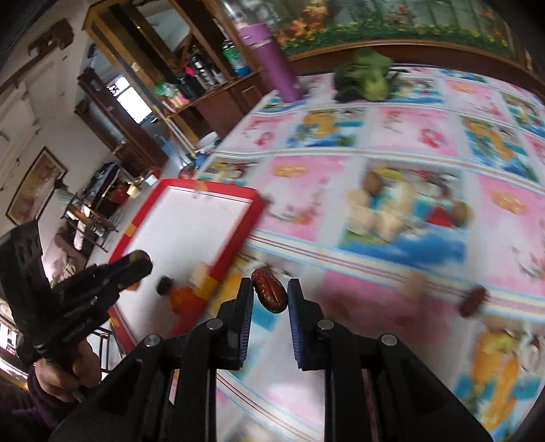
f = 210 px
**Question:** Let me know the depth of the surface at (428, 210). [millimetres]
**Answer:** 157 mm

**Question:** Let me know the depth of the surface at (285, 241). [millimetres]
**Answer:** 216 mm

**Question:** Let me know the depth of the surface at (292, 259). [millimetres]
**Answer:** 200 mm

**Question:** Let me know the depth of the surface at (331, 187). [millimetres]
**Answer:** 229 mm

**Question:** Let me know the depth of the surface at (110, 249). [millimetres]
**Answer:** 2443 mm

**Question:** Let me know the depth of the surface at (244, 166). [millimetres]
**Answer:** 344 mm

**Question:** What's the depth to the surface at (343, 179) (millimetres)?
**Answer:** 227 mm

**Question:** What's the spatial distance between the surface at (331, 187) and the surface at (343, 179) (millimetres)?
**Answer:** 17 mm

